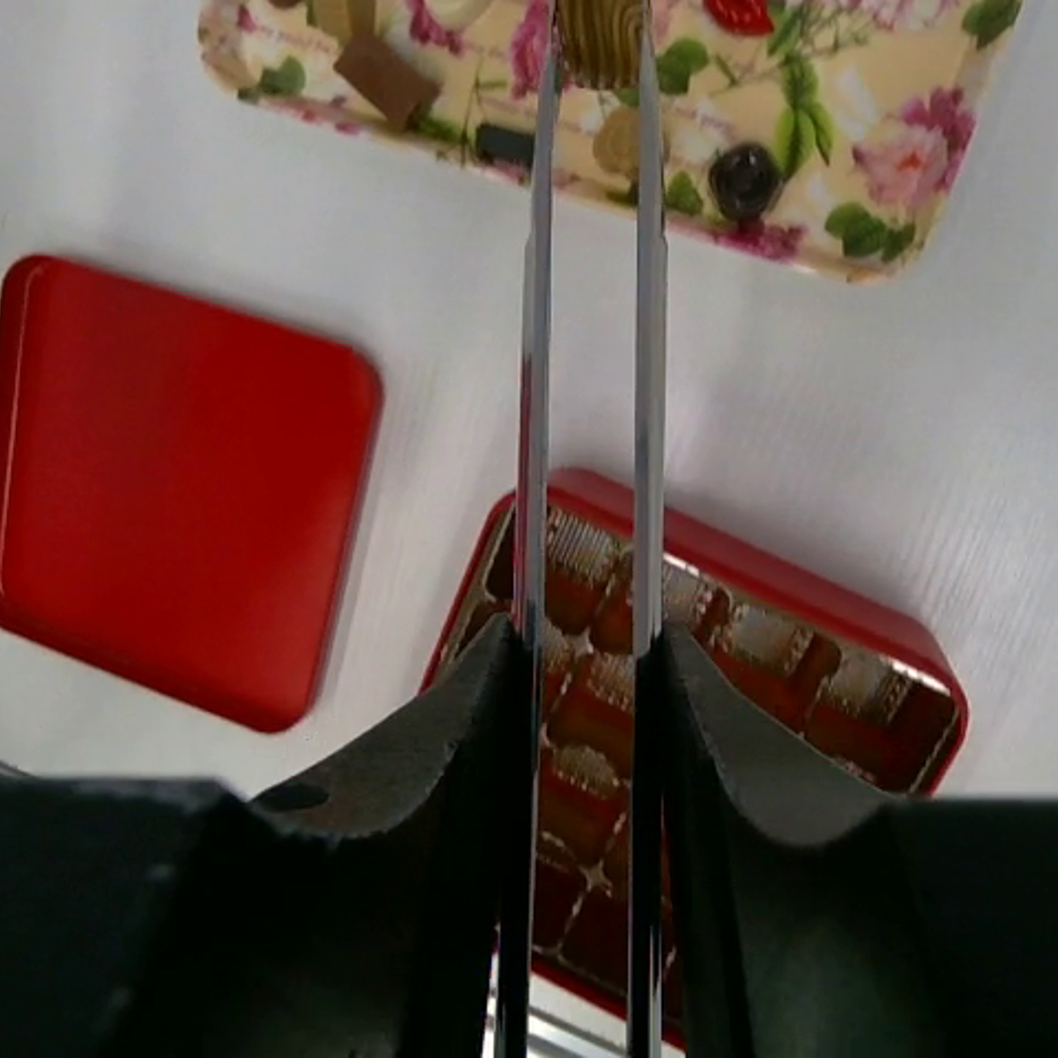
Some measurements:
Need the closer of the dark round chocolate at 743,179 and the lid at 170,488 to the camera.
The dark round chocolate.
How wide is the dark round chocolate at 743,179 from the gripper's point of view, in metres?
0.023 m.
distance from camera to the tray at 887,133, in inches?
12.1 in.
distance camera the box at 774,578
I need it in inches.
12.2 in.
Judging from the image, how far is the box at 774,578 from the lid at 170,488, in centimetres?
27.7 cm.
